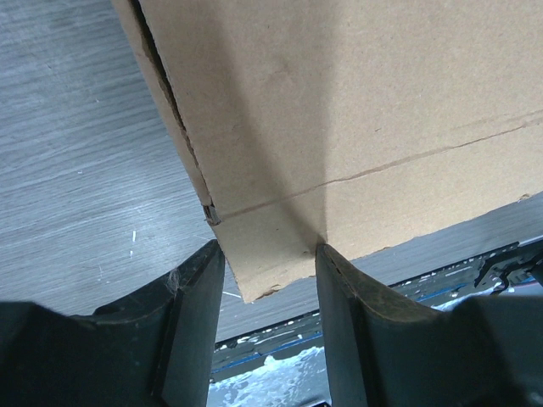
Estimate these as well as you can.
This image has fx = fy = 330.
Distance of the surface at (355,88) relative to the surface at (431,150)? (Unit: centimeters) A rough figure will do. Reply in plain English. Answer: Roughly 4 cm in a straight line.
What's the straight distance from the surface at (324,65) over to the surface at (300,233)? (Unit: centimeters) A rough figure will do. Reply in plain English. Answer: Approximately 6 cm.
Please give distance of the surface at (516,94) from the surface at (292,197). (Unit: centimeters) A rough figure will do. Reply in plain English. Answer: Close to 9 cm.
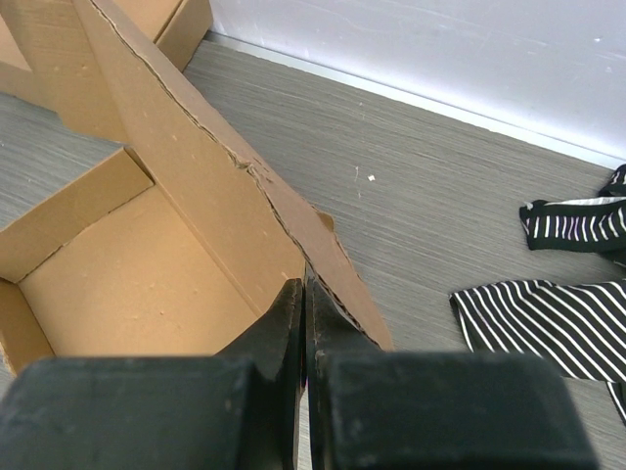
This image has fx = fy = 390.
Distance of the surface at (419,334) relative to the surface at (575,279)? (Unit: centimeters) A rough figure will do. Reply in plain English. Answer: Roughly 17 cm in a straight line.
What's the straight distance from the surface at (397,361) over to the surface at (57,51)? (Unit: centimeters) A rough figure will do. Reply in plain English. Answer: Approximately 31 cm.
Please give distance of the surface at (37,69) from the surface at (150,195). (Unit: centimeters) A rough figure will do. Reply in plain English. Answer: Close to 16 cm.
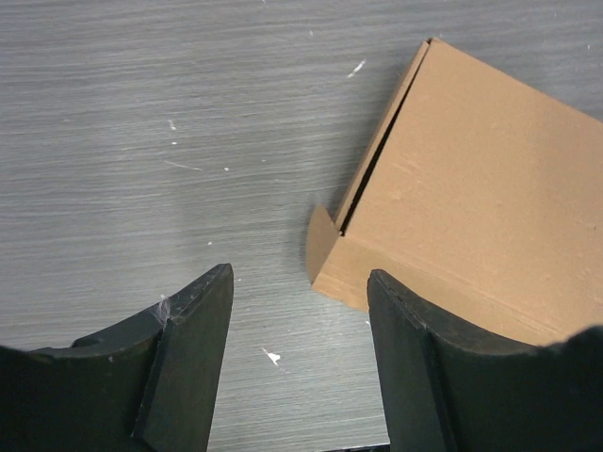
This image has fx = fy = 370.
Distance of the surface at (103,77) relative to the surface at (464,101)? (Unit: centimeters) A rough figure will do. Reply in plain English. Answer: Roughly 33 cm in a straight line.
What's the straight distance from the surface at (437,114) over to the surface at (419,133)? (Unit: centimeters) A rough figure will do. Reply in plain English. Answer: Approximately 2 cm.
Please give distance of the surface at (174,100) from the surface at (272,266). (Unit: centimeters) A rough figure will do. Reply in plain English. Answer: Close to 19 cm.
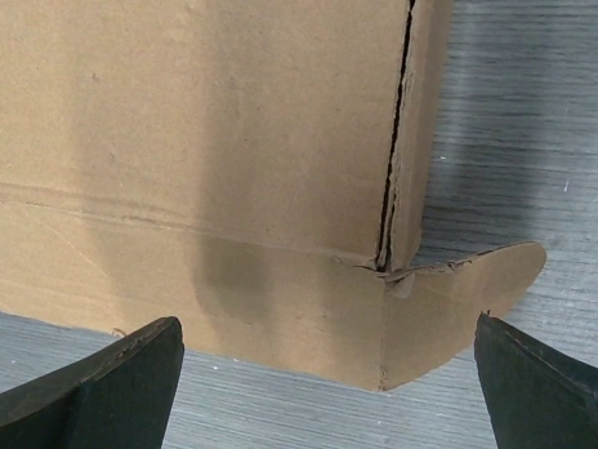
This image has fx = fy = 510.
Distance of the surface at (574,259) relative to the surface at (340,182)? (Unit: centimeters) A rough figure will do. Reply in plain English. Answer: Roughly 10 cm in a straight line.
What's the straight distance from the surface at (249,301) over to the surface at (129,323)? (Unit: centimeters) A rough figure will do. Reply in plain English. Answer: Approximately 5 cm.
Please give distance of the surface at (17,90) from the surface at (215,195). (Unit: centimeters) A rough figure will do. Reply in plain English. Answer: Close to 7 cm.
